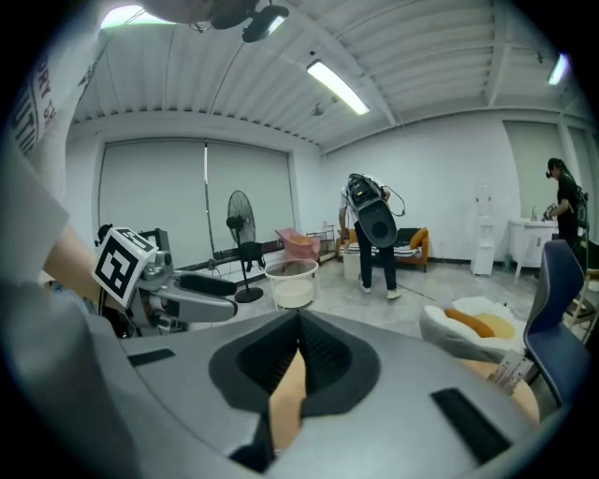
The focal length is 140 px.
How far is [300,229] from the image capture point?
10.184 ft

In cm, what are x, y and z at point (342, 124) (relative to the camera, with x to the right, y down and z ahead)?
(85.0, -240.5, 239.3)

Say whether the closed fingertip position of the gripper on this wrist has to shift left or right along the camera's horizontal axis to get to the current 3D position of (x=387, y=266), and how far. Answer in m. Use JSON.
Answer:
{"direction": "right", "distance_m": 0.892}

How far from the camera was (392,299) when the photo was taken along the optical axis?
53.30 inches

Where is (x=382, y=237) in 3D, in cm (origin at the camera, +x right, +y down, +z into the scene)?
(76.8, -2.7, 122.7)

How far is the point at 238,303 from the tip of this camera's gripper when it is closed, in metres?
1.960

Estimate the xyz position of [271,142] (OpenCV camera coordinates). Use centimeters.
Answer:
(-58.1, -192.8, 242.8)

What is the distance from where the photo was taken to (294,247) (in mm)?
2356

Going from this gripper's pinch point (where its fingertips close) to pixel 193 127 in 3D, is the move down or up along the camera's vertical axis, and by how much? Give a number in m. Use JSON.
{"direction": "up", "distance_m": 1.788}

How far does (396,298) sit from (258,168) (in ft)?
10.162

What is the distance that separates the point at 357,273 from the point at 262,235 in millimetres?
1868

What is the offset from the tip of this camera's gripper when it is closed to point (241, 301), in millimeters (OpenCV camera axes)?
(-776, 763, 1584)

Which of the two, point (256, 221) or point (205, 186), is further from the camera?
point (256, 221)

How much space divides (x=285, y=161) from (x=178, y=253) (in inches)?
110.73

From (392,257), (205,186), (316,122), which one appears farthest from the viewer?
(316,122)

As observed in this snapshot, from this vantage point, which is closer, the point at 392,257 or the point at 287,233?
the point at 392,257

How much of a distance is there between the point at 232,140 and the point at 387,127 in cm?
298.2

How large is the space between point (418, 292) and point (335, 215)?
2.524 meters

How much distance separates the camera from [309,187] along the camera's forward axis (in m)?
3.151

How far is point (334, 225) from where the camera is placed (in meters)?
3.399

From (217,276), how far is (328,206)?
2.951m

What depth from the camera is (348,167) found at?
9.945 ft

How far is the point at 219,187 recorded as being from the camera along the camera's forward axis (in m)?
2.123

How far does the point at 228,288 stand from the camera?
0.784 feet

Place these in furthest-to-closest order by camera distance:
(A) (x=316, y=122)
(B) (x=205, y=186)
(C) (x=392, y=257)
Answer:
(A) (x=316, y=122) → (B) (x=205, y=186) → (C) (x=392, y=257)

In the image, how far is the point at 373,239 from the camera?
49.24 inches
